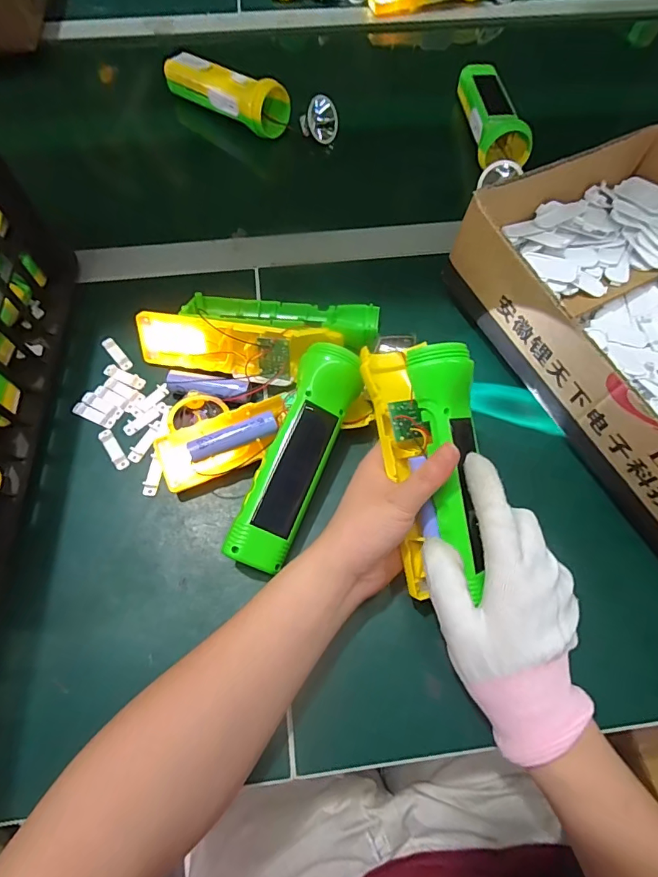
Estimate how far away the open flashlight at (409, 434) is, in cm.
28.0
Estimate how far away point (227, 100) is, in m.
0.494
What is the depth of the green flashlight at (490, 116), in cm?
50.1
